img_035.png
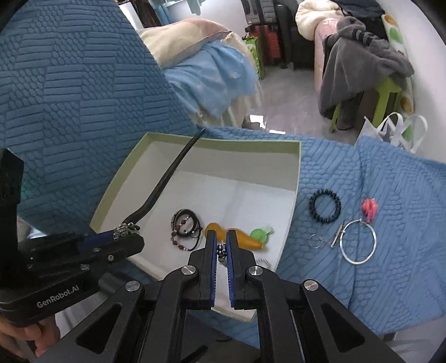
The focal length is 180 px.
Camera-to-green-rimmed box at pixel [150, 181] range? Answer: The camera sees the green-rimmed box at pixel [150, 181] at a depth of 29.8 centimetres.
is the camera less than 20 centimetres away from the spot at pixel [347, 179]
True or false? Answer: False.
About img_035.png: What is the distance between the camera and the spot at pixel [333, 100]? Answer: Seen from the camera, the spot at pixel [333, 100] lies at a depth of 64.3 centimetres.
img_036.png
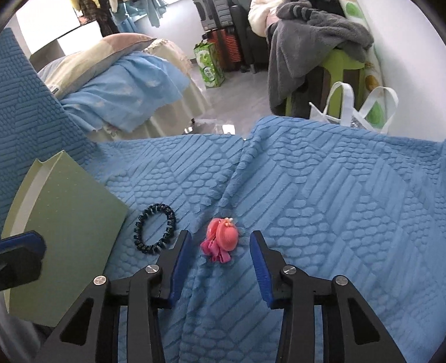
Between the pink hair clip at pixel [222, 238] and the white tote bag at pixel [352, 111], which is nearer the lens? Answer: Checking the white tote bag at pixel [352, 111] against the pink hair clip at pixel [222, 238], the one with less depth is the pink hair clip.
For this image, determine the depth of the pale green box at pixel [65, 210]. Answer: Measured from the camera, the pale green box at pixel [65, 210] is 11.3 centimetres away.
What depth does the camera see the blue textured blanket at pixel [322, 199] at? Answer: Looking through the camera, the blue textured blanket at pixel [322, 199] is about 14.7 centimetres away.
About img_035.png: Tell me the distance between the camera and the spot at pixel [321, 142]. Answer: The spot at pixel [321, 142] lies at roughly 29.6 centimetres from the camera.
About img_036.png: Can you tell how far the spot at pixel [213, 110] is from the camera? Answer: Relative to the camera, the spot at pixel [213, 110] sits at a depth of 105.2 centimetres.
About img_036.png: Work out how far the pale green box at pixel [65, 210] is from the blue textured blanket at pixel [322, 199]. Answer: In the real scene, the pale green box at pixel [65, 210] and the blue textured blanket at pixel [322, 199] are separated by 23.5 centimetres, point to point.
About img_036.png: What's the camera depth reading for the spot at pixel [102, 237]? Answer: The spot at pixel [102, 237] appears at a camera distance of 15.4 centimetres.
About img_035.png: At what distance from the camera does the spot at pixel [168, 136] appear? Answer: The depth at the spot at pixel [168, 136] is 25.2 centimetres.
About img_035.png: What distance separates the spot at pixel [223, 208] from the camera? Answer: Looking through the camera, the spot at pixel [223, 208] is about 27.8 centimetres away.
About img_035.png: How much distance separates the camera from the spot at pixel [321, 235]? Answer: The spot at pixel [321, 235] lies at roughly 21.4 centimetres from the camera.
